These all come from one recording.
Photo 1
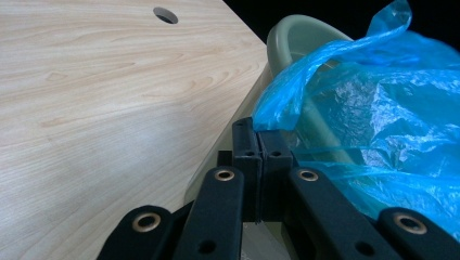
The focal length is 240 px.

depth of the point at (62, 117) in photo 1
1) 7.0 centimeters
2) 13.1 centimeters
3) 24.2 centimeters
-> 3
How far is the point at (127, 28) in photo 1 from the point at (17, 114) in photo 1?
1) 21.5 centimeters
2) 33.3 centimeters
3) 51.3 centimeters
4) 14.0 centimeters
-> 1
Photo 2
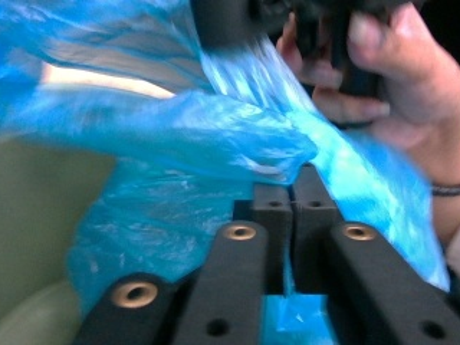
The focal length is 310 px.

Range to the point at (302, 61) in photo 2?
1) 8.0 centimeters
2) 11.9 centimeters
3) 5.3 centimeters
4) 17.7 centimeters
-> 4
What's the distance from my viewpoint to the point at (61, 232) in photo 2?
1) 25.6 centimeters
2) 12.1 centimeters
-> 1
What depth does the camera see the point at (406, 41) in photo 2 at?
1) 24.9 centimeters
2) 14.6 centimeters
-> 2
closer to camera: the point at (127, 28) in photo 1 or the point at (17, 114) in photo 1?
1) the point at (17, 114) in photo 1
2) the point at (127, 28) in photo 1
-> 1
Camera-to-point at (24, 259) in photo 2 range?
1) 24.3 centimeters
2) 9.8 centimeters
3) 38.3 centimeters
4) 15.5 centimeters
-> 1
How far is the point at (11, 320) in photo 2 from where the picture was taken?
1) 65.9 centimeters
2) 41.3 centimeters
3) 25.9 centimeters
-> 3
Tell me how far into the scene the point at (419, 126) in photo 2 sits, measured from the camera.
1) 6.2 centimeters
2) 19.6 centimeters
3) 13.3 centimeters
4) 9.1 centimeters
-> 2
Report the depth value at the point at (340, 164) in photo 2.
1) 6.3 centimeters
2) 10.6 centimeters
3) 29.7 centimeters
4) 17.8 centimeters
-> 2
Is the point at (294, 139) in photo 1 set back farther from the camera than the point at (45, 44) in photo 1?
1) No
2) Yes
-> 1
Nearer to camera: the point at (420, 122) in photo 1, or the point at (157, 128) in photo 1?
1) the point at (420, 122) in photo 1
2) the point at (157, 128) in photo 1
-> 1
